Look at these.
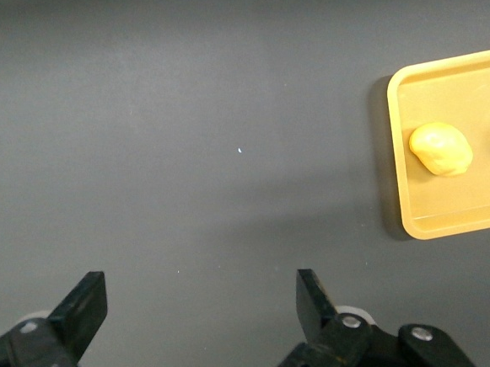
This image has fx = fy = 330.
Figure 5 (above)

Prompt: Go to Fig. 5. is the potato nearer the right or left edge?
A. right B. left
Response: A.

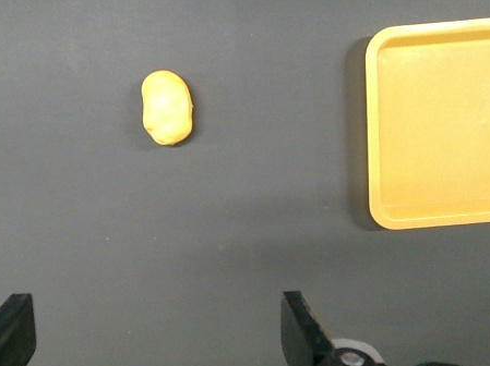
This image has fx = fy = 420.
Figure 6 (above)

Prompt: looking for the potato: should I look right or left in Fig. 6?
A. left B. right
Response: A.

